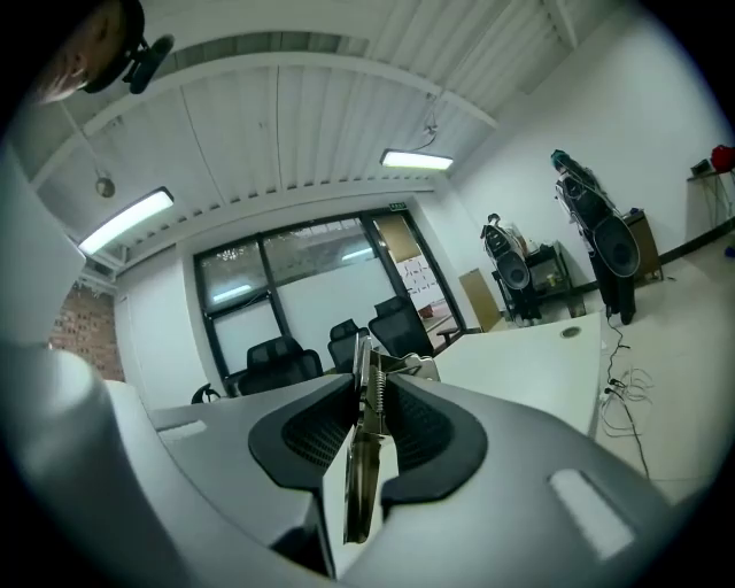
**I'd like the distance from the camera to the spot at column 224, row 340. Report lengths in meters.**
approximately 1.599 meters

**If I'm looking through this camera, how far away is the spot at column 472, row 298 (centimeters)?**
approximately 249.0 centimeters

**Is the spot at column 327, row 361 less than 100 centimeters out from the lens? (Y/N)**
N

